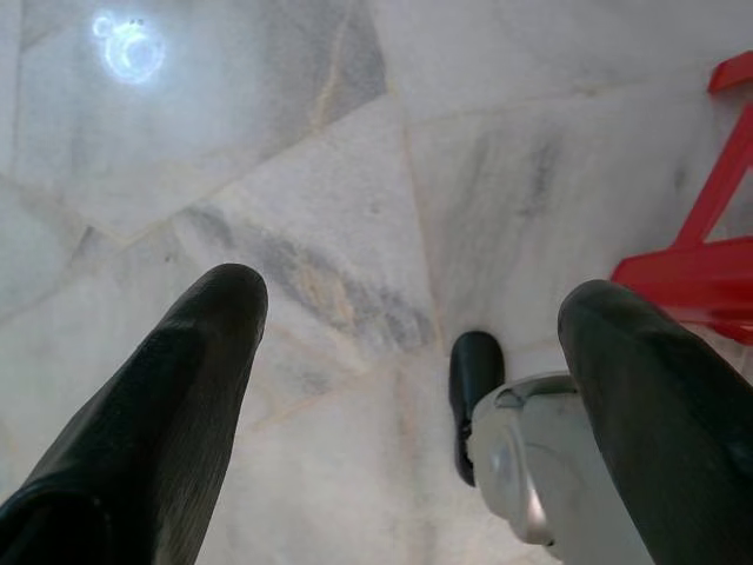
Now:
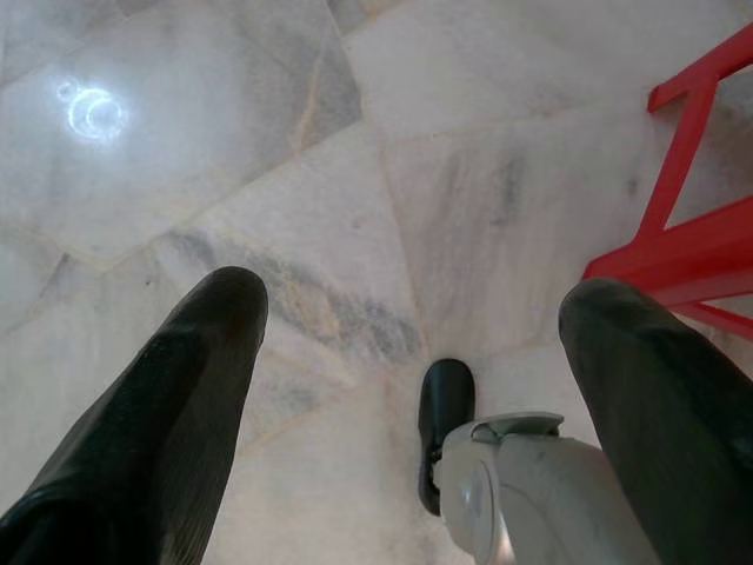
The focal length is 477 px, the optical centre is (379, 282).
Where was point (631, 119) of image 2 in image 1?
[687, 101]
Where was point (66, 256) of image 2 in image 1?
[90, 228]
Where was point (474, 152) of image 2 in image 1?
[506, 134]
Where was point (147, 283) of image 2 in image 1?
[167, 259]
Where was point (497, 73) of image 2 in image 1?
[538, 44]
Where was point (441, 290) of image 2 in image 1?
[460, 281]
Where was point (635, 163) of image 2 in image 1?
[686, 152]
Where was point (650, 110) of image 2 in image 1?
[710, 90]
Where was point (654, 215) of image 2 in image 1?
[697, 223]
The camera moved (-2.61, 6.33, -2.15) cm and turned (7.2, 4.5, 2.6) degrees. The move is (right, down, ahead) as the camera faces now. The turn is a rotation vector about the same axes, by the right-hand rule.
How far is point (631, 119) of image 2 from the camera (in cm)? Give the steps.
Same point in image 1: (687, 101)
Lens distortion: small
Corrected for the turn = (687, 101) rotated by (-7.2, -4.5, -2.6) degrees = (619, 161)
Disparity in y = 161 - 119 = 42 px
Pixels from centre = 161 - 282 = -121 px
Depth = (focal length · move down - pixels from centre · move ahead) / disparity = (477 · 6.33 - (-121) · (-2.15)) / 42 = (3019.41 - 260.15) / 42 = 2759.26 / 42 = 65.7 cm
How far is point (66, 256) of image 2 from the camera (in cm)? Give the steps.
Same point in image 1: (90, 228)
Lens distortion: small
Corrected for the turn = (90, 228) rotated by (-7.2, -4.5, -2.6) degrees = (37, 302)
Disparity in y = 302 - 256 = 46 px
Pixels from centre = 302 - 282 = 20 px
Depth = (focal length · move down - pixels from centre · move ahead) / disparity = (477 · 6.33 - 20 · (-2.15)) / 46 = (3019.41 - (-43)) / 46 = 3062.41 / 46 = 66.6 cm
